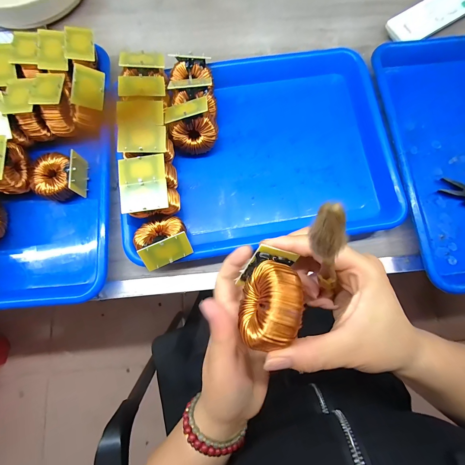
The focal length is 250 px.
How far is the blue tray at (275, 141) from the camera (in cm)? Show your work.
Endpoints: (174, 166), (387, 134)
True size ≈ 27.4 cm
Size in pixels = √((387 − 174)² + (166 − 134)²) = 215 px
Distance = focal length × true size / size in pixels = 250 × 27.4 / 215 = 31.9 cm
